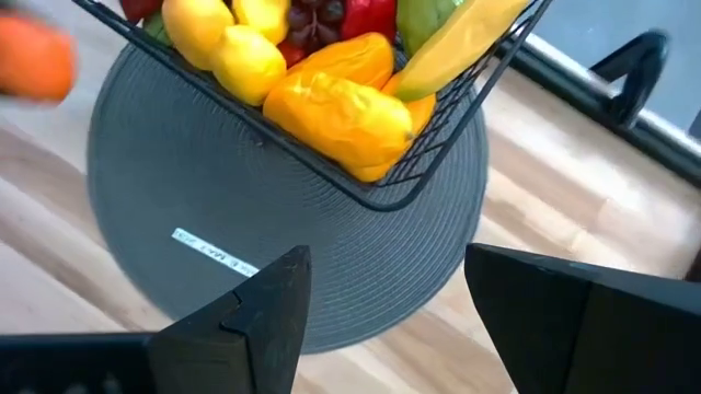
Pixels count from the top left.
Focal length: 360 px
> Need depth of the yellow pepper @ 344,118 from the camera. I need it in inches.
9.5 inches
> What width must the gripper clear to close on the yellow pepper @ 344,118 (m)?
0.054 meters
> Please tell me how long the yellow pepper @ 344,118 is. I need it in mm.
104 millimeters
